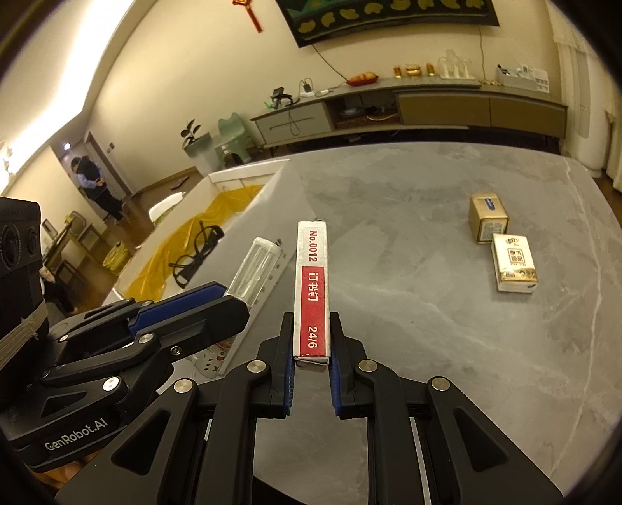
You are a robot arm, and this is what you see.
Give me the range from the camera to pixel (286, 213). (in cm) Looks like 35 cm.
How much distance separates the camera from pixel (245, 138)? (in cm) About 207 cm.
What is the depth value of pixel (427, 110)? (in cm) 108 cm from the camera.
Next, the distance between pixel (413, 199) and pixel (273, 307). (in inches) 11 in or so.
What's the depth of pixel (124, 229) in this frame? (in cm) The depth is 282 cm.
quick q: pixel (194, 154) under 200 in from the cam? yep
